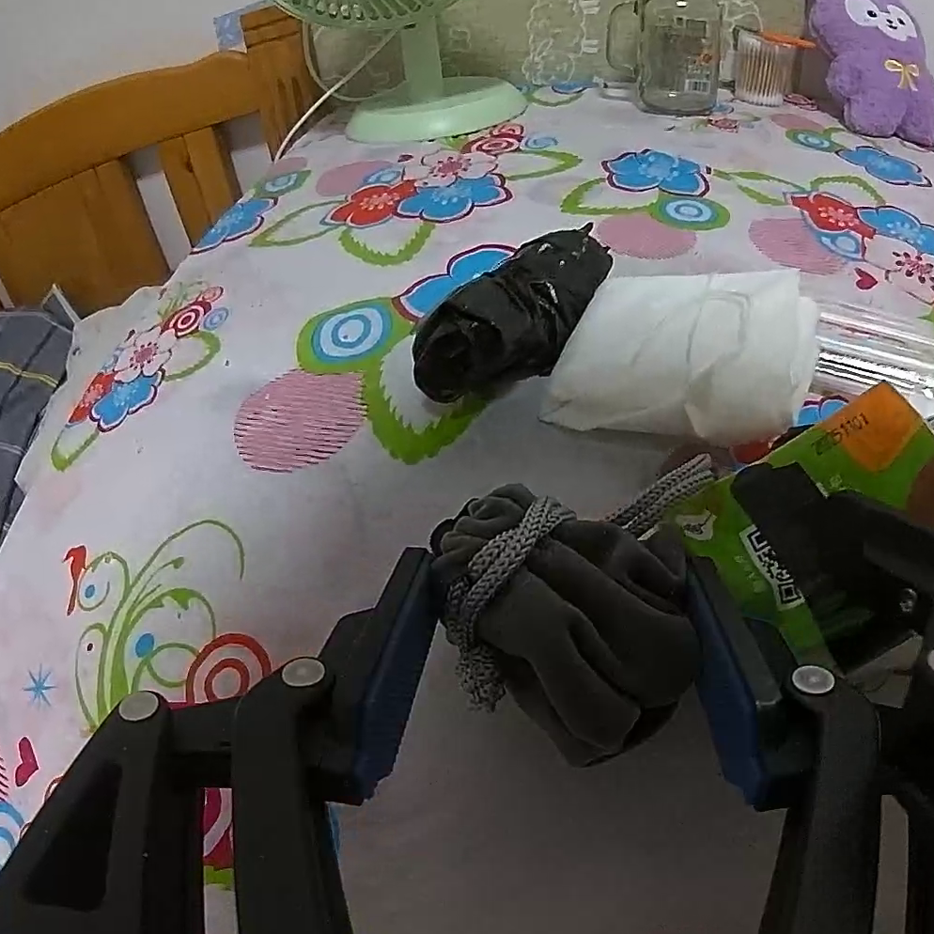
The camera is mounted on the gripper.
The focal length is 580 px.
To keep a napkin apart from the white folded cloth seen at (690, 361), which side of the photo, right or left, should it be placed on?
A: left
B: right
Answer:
A
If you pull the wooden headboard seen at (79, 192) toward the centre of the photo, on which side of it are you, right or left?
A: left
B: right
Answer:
B
